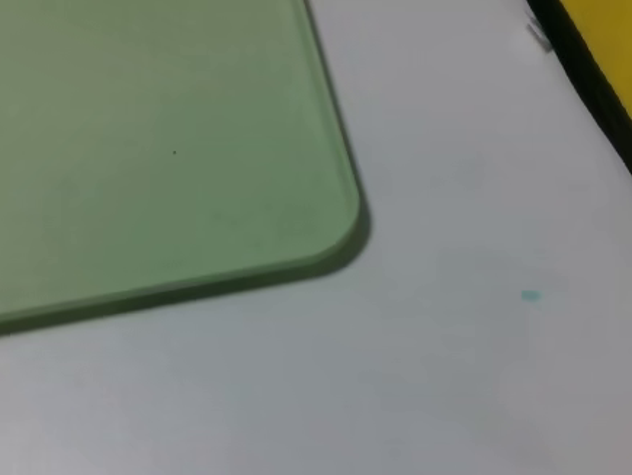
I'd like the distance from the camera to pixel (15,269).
Maybe 433 millimeters.
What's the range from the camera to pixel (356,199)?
Approximately 438 millimeters.
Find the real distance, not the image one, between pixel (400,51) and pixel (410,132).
My estimate is 60 millimeters.
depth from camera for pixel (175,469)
Close to 377 millimeters.
